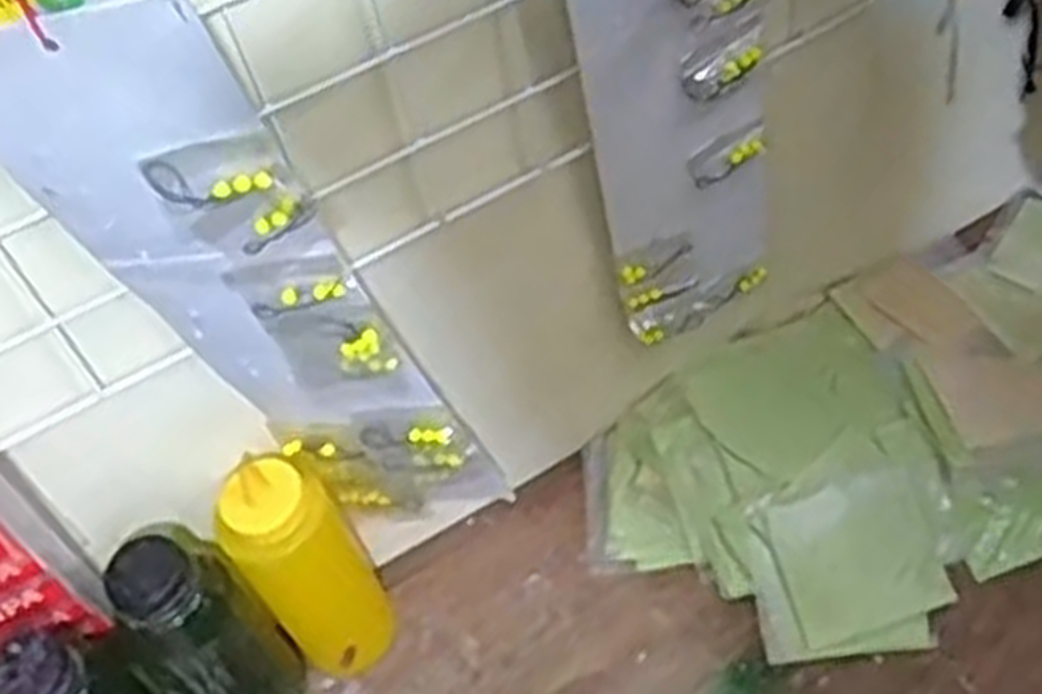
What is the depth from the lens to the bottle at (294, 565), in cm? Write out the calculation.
Opposite edges: (236, 467), (381, 659)
Real span across the line of sight ≈ 13.8 cm
Span in the image = √((381 − 236)² + (659 − 467)²) = 241 px
Focal length ≈ 1250 px
Depth = focal length × real span ÷ span in the image = 1250 × 13.8 ÷ 241 = 71.6 cm
